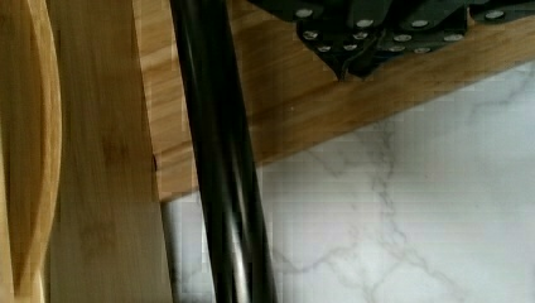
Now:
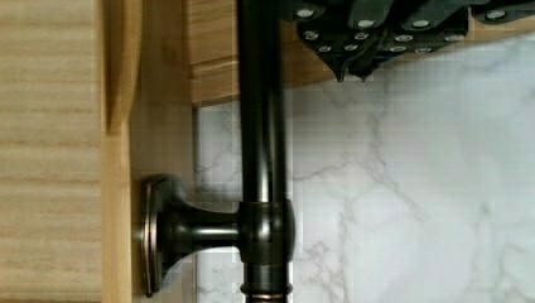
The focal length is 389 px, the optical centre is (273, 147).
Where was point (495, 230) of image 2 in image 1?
out of view
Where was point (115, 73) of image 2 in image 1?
[25, 203]
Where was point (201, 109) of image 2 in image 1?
[173, 202]
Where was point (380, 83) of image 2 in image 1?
[380, 138]
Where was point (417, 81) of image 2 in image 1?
[422, 130]
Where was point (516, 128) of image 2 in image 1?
out of view
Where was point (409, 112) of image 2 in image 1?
[421, 168]
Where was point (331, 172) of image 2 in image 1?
[340, 255]
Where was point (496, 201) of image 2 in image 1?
out of view
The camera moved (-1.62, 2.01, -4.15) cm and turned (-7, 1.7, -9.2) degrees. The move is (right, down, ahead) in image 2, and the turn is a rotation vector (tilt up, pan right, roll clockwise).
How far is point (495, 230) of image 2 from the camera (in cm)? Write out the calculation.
Match in image 1: out of view, so can't triangulate
Depth ~ 24.8 cm
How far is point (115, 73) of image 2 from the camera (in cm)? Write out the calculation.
Match in image 1: (25, 203)
Lens distortion: small
With the camera's turn undone = (25, 203) rotated by (7, -1.7, 9.2) degrees = (7, 114)
Disparity in x = 7 - 115 = -108 px
Pixels from centre = 7 - 273 = -266 px
Depth = (focal length * move right - pixels from centre * move ahead) / disparity = (389 * (-1.62) - (-266) * (-4.15)) / (-108) = (-630.18 - 1103.9) / (-108) = -1734.08 / (-108) = 16.1 cm
